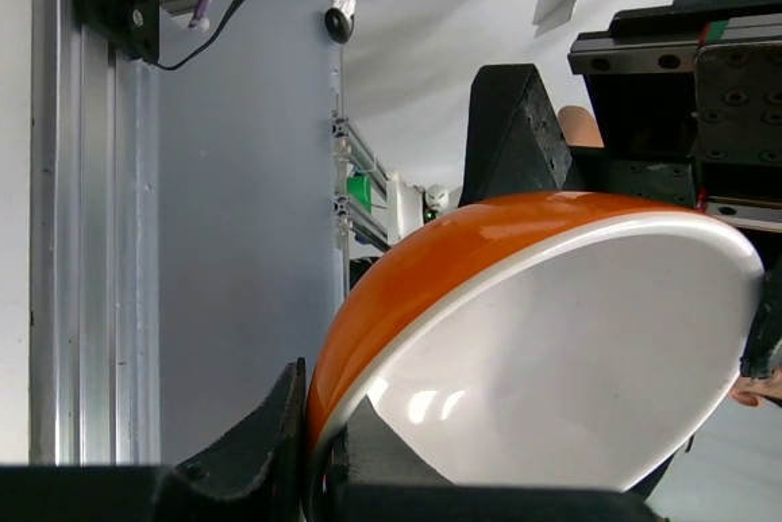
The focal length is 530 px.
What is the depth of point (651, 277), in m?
0.13
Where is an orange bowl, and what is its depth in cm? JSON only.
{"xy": [516, 302], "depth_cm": 15.6}
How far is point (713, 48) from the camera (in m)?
0.14
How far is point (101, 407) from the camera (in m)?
0.32
